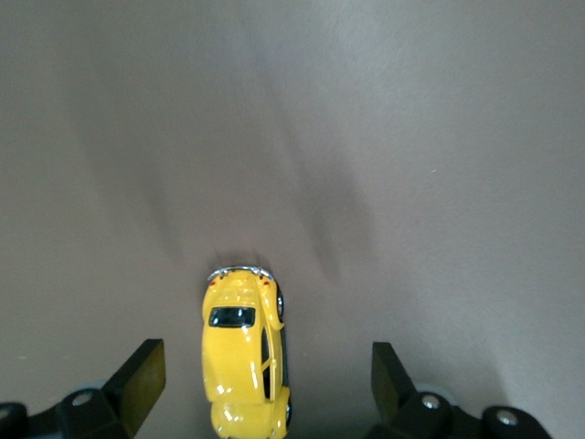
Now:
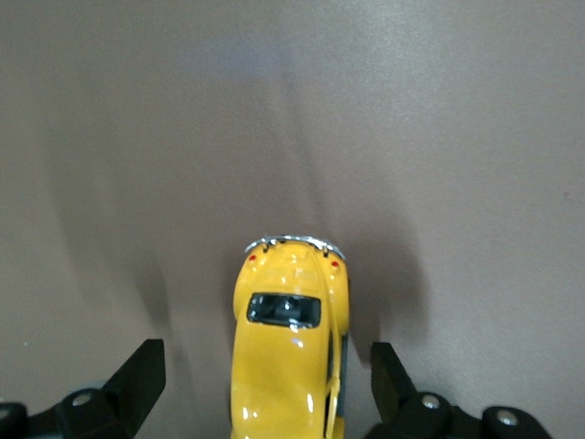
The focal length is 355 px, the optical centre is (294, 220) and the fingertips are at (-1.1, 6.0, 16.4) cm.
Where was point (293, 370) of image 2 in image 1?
[241, 357]
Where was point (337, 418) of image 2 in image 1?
[283, 387]
